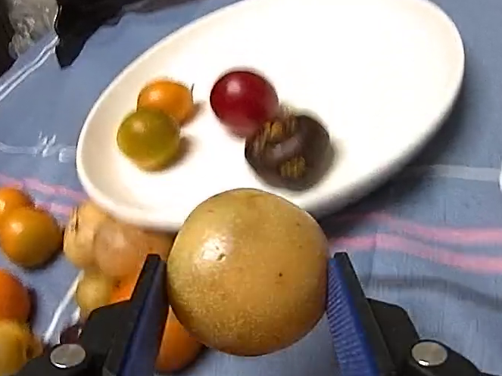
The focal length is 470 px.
Query: To stack the orange fruit at (27, 233) on top of the large yellow-brown fruit at (250, 256), which way across the picture must the orange fruit at (27, 233) be moved, left or right?
Result: Right.
Query: A robot must reject the incorrect claim about distance to the camera. Which does it reject: the orange fruit at (27, 233) is nearer or the large yellow-brown fruit at (250, 256) is nearer?
Result: The orange fruit is nearer.
Query: Starting at the dark brown fruit at (288, 150) in the picture, which horizontal direction leads away from the orange fruit at (27, 233), left or right?
Result: Right.
Query: Suppose the photo is turned upside down. Does the orange fruit at (27, 233) end up nearer the top than the dark brown fruit at (288, 150)?
Result: Yes.
Query: Would the camera flash's light be stronger by the time it reached the large yellow-brown fruit at (250, 256) than at the dark brown fruit at (288, 150)?
Result: Yes.
Query: If your eyes travel up the frame, which of the dark brown fruit at (288, 150) or the orange fruit at (27, 233) is the final one they meet?
Result: The dark brown fruit.
